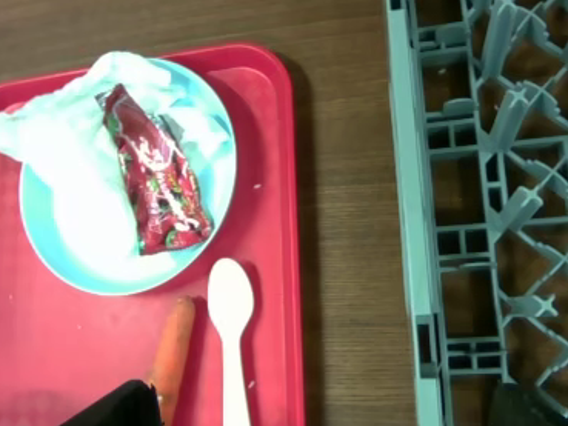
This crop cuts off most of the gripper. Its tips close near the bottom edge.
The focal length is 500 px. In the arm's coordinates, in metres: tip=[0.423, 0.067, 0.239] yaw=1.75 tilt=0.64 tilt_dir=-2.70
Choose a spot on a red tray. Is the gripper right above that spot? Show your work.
Red tray: at (45, 345)
Spot straight below the gripper: (393, 343)
Offset right in the image ~ -0.272 m
Offset up in the image ~ -0.007 m
Image right, in the arm's axes = (cos(yaw), sin(yaw)) = (cos(1.75), sin(1.75)) = (-0.178, 0.984)
Image up, in the arm's axes = (-sin(yaw), cos(yaw)) = (-0.984, -0.178)
Move = offset right * image right + offset up * image up = -0.272 * (-0.178, 0.984) + (-0.007) * (-0.984, -0.178) = (0.055, -0.266) m
Target = tip + move = (0.423, 0.067) + (0.055, -0.266) = (0.478, -0.199) m
Length of the move = sqrt(0.055**2 + (-0.266)**2) = 0.272 m
Lined up (within 0.02 m)? 0.272 >= 0.02, so no
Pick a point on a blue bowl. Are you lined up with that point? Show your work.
Blue bowl: at (151, 269)
Spot straight below the gripper: (393, 343)
Offset right in the image ~ -0.178 m
Offset up in the image ~ 0.051 m
Image right, in the arm's axes = (cos(yaw), sin(yaw)) = (cos(1.75), sin(1.75)) = (-0.178, 0.984)
Image up, in the arm's axes = (-sin(yaw), cos(yaw)) = (-0.984, -0.178)
Move = offset right * image right + offset up * image up = -0.178 * (-0.178, 0.984) + 0.051 * (-0.984, -0.178) = (-0.019, -0.184) m
Target = tip + move = (0.423, 0.067) + (-0.019, -0.184) = (0.404, -0.117) m
Length of the move = sqrt((-0.019)**2 + (-0.184)**2) = 0.185 m
Lined up (within 0.02 m)? 0.185 >= 0.02, so no
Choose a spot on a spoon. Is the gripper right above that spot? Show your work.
Spoon: at (230, 291)
Spot straight below the gripper: (393, 343)
Offset right in the image ~ -0.114 m
Offset up in the image ~ 0.035 m
Image right, in the arm's axes = (cos(yaw), sin(yaw)) = (cos(1.75), sin(1.75)) = (-0.178, 0.984)
Image up, in the arm's axes = (-sin(yaw), cos(yaw)) = (-0.984, -0.178)
Move = offset right * image right + offset up * image up = -0.114 * (-0.178, 0.984) + 0.035 * (-0.984, -0.178) = (-0.014, -0.118) m
Target = tip + move = (0.423, 0.067) + (-0.014, -0.118) = (0.409, -0.051) m
Length of the move = sqrt((-0.014)**2 + (-0.118)**2) = 0.119 m
Lined up (within 0.02 m)? 0.119 >= 0.02, so no
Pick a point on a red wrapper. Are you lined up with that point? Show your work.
Red wrapper: at (162, 183)
Spot straight below the gripper: (393, 343)
Offset right in the image ~ -0.165 m
Offset up in the image ~ 0.113 m
Image right, in the arm's axes = (cos(yaw), sin(yaw)) = (cos(1.75), sin(1.75)) = (-0.178, 0.984)
Image up, in the arm's axes = (-sin(yaw), cos(yaw)) = (-0.984, -0.178)
Move = offset right * image right + offset up * image up = -0.165 * (-0.178, 0.984) + 0.113 * (-0.984, -0.178) = (-0.082, -0.182) m
Target = tip + move = (0.423, 0.067) + (-0.082, -0.182) = (0.341, -0.115) m
Length of the move = sqrt((-0.082)**2 + (-0.182)**2) = 0.200 m
Lined up (within 0.02 m)? 0.200 >= 0.02, so no
